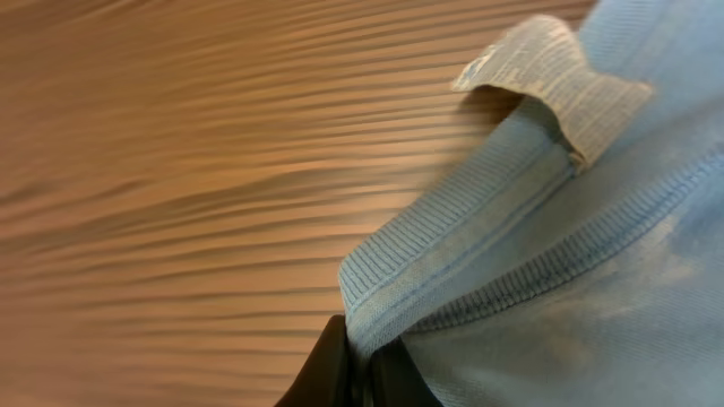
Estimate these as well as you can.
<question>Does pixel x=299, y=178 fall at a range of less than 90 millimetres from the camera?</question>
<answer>No.</answer>
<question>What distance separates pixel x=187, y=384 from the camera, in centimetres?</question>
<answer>It's 17.5 centimetres away.</answer>
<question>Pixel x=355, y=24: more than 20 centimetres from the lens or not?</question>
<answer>No.</answer>
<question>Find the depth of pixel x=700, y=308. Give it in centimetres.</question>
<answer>Depth: 10.8 centimetres.</answer>
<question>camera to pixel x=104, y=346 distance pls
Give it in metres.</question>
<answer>It's roughly 0.190 metres from the lens.</answer>
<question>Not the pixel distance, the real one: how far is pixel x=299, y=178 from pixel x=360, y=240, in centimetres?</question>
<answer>3.6 centimetres or so.</answer>
